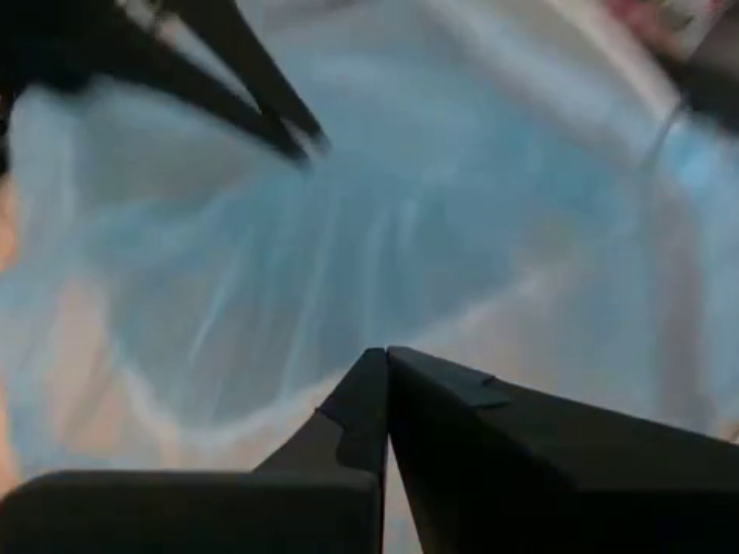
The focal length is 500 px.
* **the spot at pixel x=362, y=399 to the spot at pixel x=359, y=457 dist (cm):** 1.7
* **farther-by the spot at pixel x=362, y=399 vs the spot at pixel x=658, y=463 (cm):** 3.0
* **est. distance the spot at pixel x=203, y=102 to the spot at pixel x=445, y=427 (cm):** 9.4
* **the spot at pixel x=575, y=422 depth value (cm):** 6.3
* **Euclidean the spot at pixel x=575, y=422–the spot at pixel x=288, y=443 (cm):** 3.7
* **the spot at pixel x=203, y=102 depth from viewpoint (cm):** 11.7
* **viewer distance to the spot at pixel x=445, y=427 (cm):** 7.0
